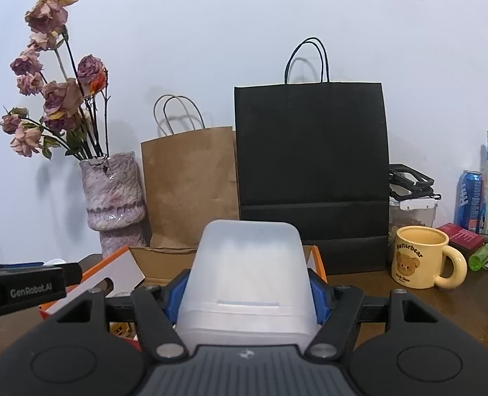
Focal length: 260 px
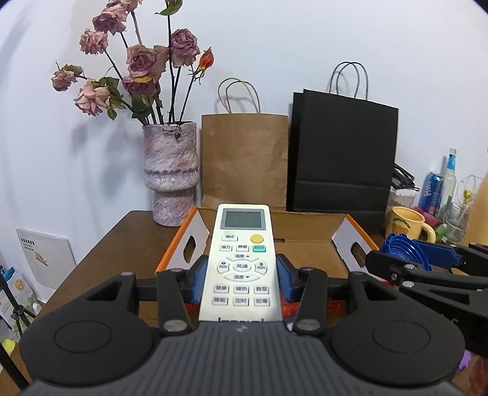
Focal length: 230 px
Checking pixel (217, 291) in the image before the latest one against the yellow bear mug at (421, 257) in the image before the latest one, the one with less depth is pixel (217, 291) in the image before the latest one.
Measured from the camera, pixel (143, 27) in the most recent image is 44 centimeters away.
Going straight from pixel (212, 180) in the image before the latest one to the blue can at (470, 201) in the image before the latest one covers 57 centimeters.
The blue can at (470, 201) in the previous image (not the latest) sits 42 centimeters from the camera.
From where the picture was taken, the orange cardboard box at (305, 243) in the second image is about 48 centimeters away.
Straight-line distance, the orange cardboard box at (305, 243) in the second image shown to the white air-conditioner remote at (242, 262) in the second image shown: 36 centimeters.
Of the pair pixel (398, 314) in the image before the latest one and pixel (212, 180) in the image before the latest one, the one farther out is pixel (212, 180) in the image before the latest one.
